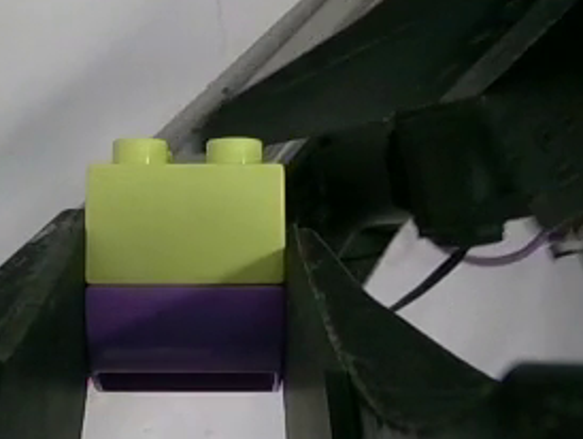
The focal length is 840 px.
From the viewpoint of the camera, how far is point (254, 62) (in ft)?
1.784

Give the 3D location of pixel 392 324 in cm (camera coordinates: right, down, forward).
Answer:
(1.1, 1.2, 9.8)

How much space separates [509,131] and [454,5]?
4.8cm

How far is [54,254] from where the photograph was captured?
12.0 cm

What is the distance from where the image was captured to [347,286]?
11.1cm

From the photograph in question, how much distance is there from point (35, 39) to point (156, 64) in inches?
3.22

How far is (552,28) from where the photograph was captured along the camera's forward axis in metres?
0.186

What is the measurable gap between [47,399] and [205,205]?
0.042m

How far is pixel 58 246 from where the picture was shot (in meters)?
0.125

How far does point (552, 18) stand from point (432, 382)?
12.4cm

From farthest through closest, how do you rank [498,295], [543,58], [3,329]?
1. [498,295]
2. [543,58]
3. [3,329]

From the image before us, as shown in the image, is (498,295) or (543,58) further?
(498,295)

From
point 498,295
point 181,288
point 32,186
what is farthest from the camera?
point 498,295

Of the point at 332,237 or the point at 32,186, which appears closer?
the point at 32,186

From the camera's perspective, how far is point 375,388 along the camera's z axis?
0.254ft

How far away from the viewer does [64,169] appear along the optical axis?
416 mm

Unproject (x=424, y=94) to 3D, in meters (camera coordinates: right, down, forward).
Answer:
(0.031, -0.030, 0.200)

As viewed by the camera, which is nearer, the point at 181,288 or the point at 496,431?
the point at 496,431

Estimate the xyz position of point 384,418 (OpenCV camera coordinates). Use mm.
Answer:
(7, 14, 63)

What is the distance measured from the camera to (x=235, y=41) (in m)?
0.527

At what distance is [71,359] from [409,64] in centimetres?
10.1

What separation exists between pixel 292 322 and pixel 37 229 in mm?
303

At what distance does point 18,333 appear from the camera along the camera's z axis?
0.296 feet
